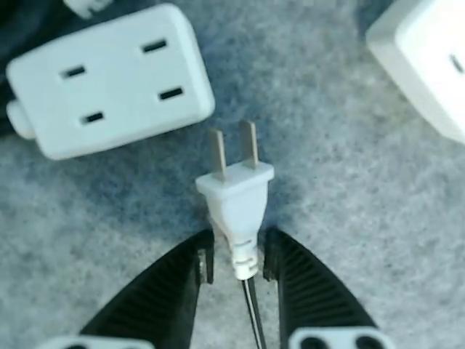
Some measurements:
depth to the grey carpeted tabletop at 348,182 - 5 inches
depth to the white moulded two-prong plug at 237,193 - 4 inches
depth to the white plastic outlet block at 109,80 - 4 inches
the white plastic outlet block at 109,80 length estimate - 2 inches
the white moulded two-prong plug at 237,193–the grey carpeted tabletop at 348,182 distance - 2 inches
